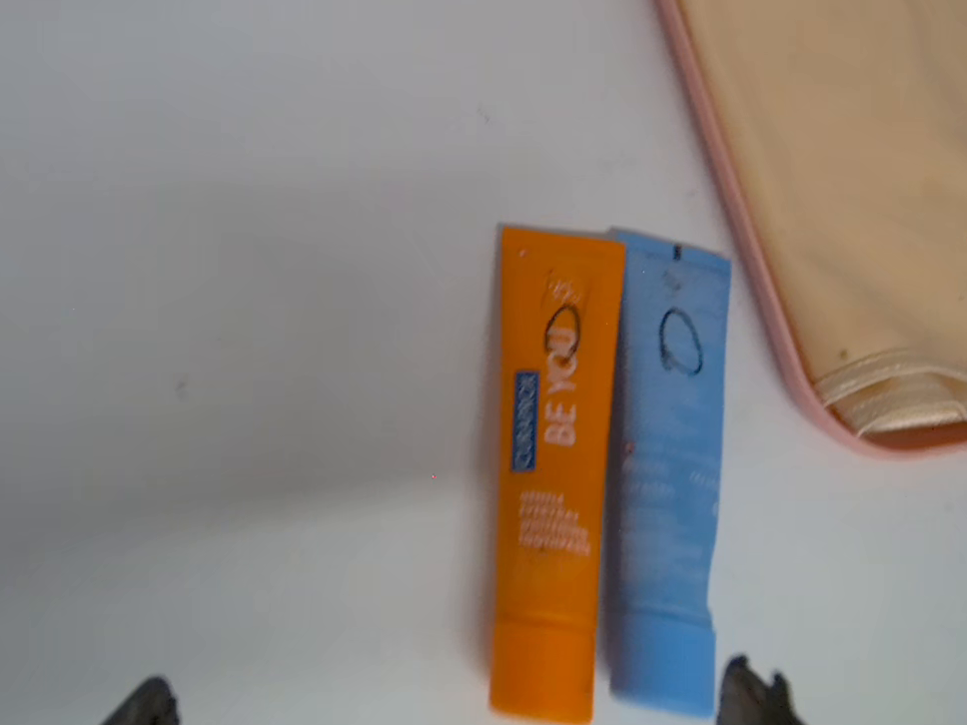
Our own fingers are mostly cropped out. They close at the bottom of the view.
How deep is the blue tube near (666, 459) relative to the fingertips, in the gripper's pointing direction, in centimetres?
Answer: Still 10.6 centimetres.
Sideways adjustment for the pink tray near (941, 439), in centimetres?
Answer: About 17.7 centimetres right, I think.
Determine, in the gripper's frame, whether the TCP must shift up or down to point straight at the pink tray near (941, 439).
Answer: The gripper should go down.
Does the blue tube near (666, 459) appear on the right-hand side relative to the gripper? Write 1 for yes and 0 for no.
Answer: 1
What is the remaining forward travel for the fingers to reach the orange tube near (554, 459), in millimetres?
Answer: Approximately 100 millimetres.
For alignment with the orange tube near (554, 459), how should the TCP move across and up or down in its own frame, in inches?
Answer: Shift 1.3 inches right and 1.5 inches down.
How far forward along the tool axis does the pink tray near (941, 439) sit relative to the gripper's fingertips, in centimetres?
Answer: Approx. 13.2 centimetres.
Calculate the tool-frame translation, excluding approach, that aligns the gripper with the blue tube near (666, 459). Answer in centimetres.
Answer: It's 7.0 centimetres right and 4.2 centimetres down.
